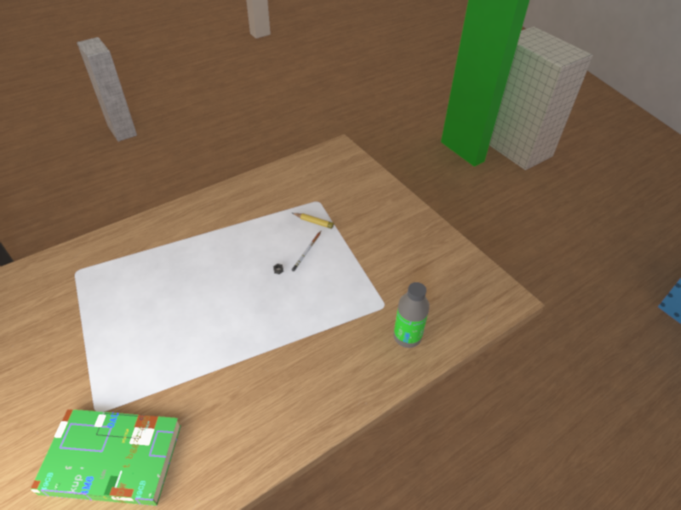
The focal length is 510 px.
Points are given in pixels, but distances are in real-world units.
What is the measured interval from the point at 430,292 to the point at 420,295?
0.599 feet

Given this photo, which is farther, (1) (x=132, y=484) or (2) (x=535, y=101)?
(2) (x=535, y=101)

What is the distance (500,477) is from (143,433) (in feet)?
3.838

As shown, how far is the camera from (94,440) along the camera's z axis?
2.522 feet

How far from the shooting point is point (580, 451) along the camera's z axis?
1606 millimetres

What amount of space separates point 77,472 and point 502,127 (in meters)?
2.367

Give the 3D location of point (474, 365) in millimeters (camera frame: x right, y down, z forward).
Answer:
(472, 388, 1806)

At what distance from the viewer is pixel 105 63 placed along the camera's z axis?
2370 millimetres

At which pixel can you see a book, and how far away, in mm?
(108, 457), 752 mm

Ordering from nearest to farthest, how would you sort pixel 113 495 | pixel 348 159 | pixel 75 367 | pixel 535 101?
pixel 113 495 < pixel 75 367 < pixel 348 159 < pixel 535 101

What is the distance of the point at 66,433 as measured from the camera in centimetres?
77.6

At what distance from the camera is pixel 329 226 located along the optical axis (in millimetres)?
1107

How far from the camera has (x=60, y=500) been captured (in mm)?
737

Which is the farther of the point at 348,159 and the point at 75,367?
the point at 348,159

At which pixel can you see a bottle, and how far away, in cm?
(411, 316), 84.8 cm

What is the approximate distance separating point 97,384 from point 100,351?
0.066 meters

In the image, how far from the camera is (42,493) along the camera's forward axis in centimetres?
73.2

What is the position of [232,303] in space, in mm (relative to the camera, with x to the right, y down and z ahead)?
(-205, 92, 978)

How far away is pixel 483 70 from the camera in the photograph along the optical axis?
7.378 ft

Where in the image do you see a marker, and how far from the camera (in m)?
(314, 220), 1.115 m
